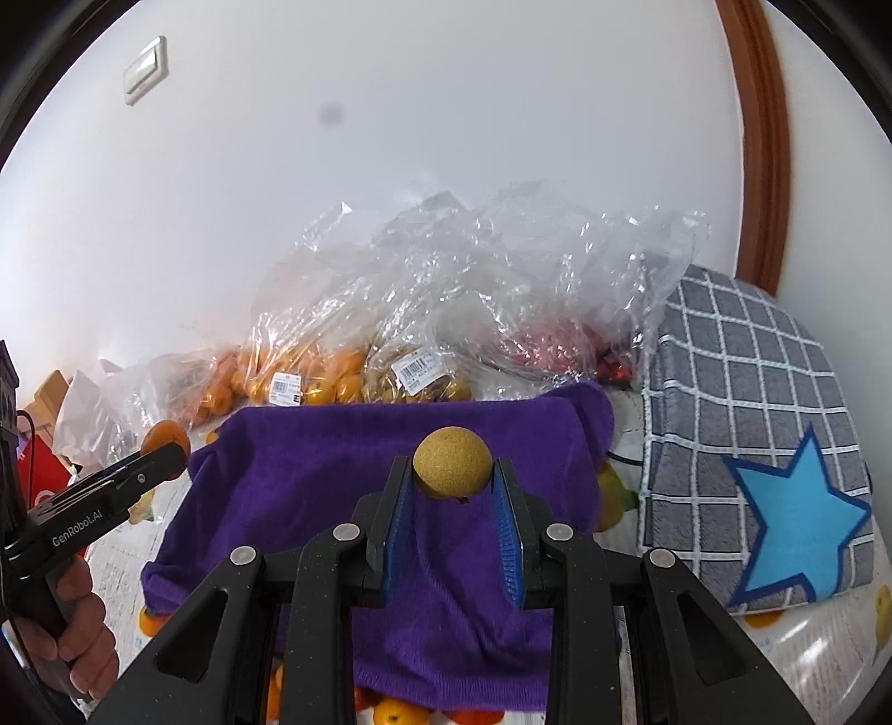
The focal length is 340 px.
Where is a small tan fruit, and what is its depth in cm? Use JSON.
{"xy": [453, 461], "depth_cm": 11.1}
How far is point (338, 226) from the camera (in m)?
0.260
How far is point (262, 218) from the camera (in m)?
0.344
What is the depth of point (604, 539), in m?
0.199
